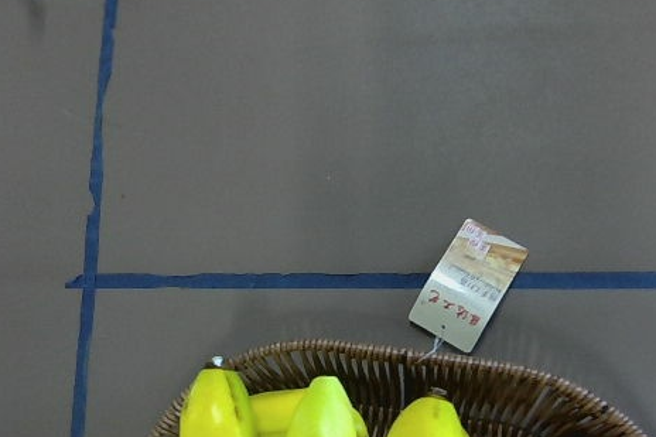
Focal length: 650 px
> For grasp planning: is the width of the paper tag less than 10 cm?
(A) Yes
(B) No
A
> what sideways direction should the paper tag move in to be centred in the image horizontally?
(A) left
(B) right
A
